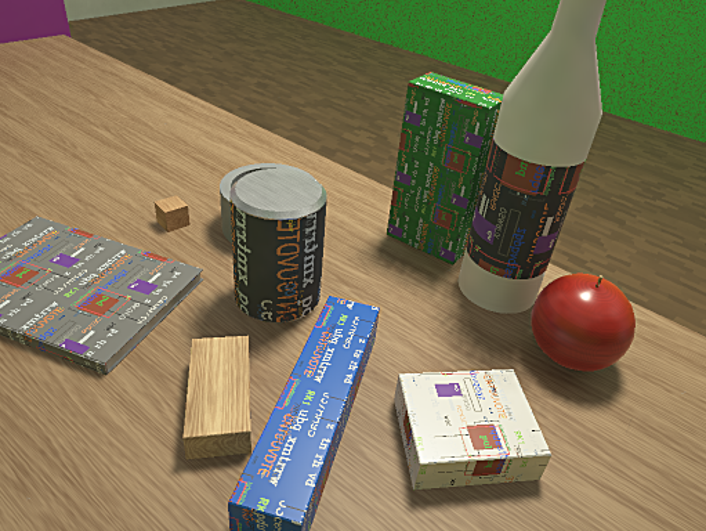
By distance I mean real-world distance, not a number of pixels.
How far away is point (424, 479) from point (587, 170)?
2.494 m

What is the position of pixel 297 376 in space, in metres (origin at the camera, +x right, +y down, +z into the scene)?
(-0.037, 0.074, 0.380)

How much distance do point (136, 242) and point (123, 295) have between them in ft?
0.304

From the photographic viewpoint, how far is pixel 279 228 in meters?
0.413

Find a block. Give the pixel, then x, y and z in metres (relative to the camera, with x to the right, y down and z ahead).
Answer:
(218, 398), at (-0.089, 0.088, 0.380)

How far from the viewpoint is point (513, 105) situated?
413mm

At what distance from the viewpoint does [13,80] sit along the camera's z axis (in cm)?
83.1

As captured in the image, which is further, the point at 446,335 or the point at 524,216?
the point at 446,335

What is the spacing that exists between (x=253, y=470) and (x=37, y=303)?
247 millimetres

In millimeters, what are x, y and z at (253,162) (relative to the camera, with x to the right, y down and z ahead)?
(-123, -128, 697)

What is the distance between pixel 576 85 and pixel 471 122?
103 mm

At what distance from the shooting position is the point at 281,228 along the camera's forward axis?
413 mm

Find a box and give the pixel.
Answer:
(304, 433)

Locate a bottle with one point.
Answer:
(540, 143)

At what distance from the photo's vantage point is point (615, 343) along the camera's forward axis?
415 mm

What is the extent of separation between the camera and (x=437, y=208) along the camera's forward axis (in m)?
0.539

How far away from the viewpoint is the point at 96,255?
507 mm

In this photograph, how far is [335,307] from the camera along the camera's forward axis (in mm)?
437
